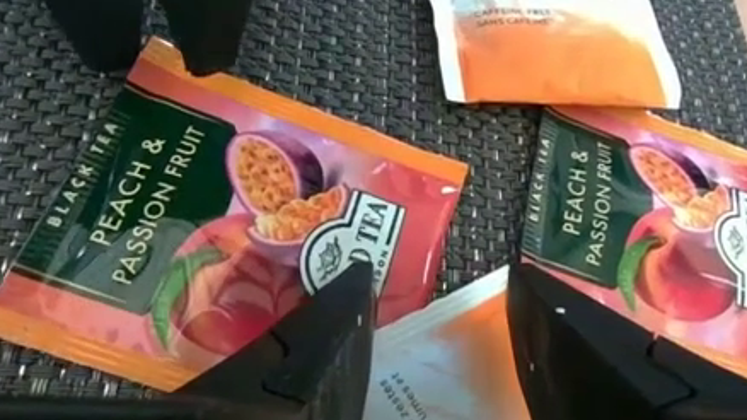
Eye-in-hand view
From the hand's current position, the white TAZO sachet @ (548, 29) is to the right.
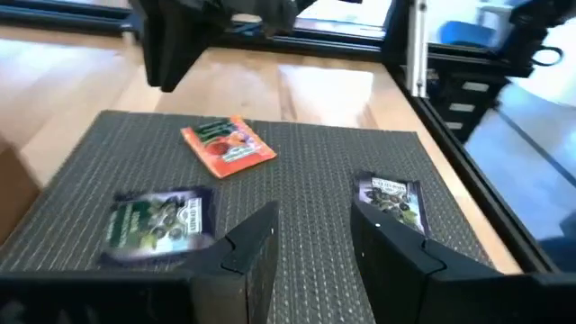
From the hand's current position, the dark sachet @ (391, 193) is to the right.
